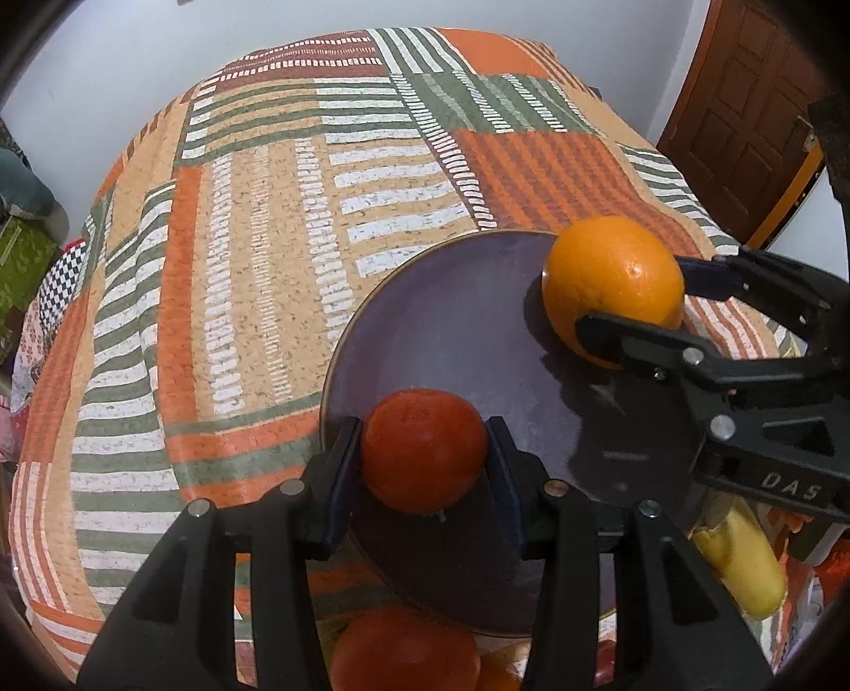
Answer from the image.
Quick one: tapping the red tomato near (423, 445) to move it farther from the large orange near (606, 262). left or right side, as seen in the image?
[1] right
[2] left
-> 1
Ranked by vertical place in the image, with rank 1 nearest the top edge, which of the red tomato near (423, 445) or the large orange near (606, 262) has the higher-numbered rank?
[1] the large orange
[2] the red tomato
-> 2
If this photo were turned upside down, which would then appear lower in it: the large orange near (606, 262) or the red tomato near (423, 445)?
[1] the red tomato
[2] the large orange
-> 2
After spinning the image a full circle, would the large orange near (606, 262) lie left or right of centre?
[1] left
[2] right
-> 2
